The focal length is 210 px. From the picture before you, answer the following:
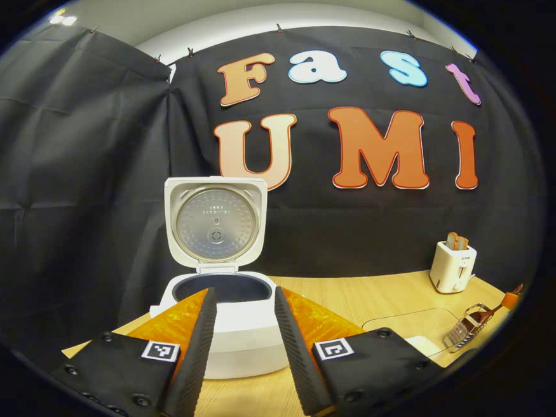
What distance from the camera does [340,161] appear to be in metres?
0.63

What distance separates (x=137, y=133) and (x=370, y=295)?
1158mm

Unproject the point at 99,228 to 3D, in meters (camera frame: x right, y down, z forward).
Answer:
(-0.604, 0.085, 0.494)

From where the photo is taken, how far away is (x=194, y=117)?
81.4 centimetres

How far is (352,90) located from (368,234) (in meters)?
0.58

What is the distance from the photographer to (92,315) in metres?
0.39

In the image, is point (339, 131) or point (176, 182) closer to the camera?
point (176, 182)

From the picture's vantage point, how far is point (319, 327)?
90 millimetres

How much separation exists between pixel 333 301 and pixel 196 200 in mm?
527

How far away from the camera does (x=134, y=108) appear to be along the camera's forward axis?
2.119ft

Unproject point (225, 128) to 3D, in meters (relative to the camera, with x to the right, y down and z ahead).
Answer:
(-0.203, -0.368, 0.743)

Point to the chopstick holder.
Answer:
(463, 332)

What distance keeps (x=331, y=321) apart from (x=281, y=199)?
24.41 inches

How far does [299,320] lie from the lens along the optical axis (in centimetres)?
9.9

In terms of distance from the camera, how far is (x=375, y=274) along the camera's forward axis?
71.0cm

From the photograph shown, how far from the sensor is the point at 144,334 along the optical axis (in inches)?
2.58

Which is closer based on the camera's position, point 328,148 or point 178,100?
point 328,148

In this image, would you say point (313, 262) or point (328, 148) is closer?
point (328, 148)
